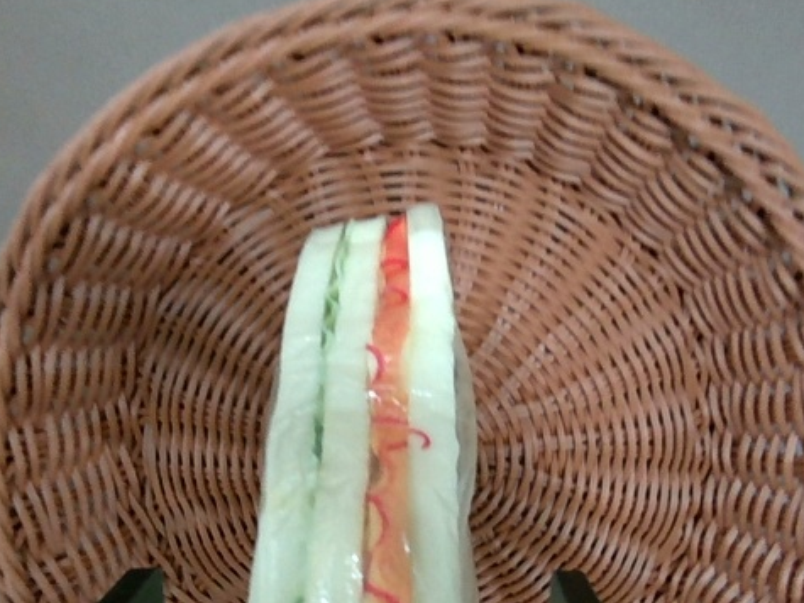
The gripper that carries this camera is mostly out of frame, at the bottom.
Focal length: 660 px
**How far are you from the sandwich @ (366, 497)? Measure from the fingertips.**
0.023 m

